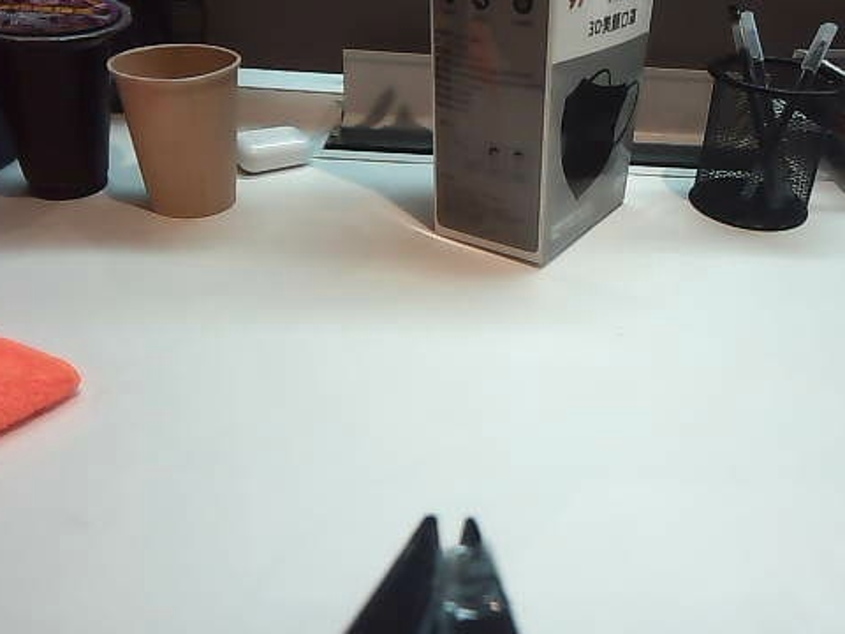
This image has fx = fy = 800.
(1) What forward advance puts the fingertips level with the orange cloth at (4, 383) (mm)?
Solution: 197 mm from the fingertips.
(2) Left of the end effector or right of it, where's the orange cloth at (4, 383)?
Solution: Easy: left.
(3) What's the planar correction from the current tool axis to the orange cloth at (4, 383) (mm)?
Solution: The gripper should go 212 mm to the left and 141 mm down.
